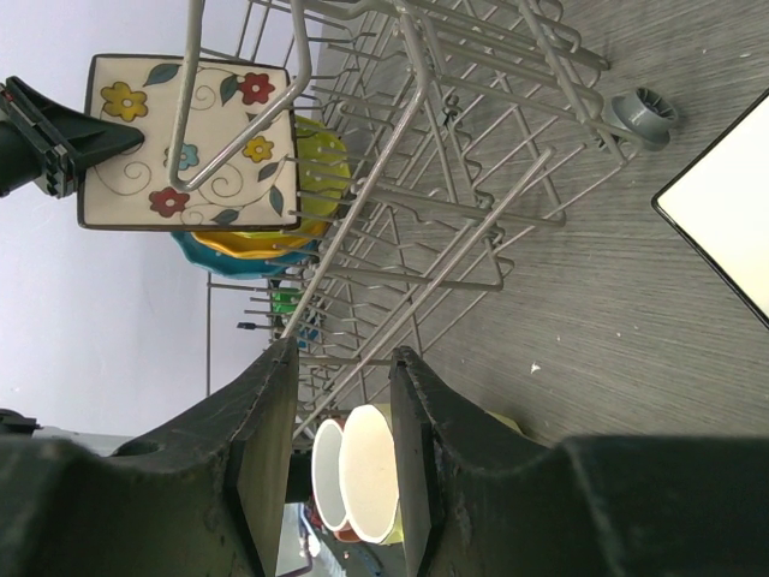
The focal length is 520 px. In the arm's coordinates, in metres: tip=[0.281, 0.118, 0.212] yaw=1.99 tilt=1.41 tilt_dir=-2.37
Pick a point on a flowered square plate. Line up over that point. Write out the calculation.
Flowered square plate: at (127, 201)
Where the gripper would land: (755, 385)
Error right in the picture ~ -0.365 m
Error up in the picture ~ 0.200 m
Picture right, in the arm's axes = (cos(yaw), sin(yaw)) = (cos(1.99), sin(1.99)) = (-0.407, 0.913)
Picture up, in the arm's axes = (-sin(yaw), cos(yaw)) = (-0.913, -0.407)
Move = error right * picture right + error up * picture up = -0.365 * (-0.407, 0.913) + 0.200 * (-0.913, -0.407) = (-0.034, -0.415) m
Target = tip + move = (0.281, 0.118) + (-0.034, -0.415) = (0.247, -0.297) m
Distance to move = sqrt((-0.034)**2 + (-0.415)**2) = 0.416 m
Lined up before the move (within 0.02 m)? 0.416 >= 0.02, so no
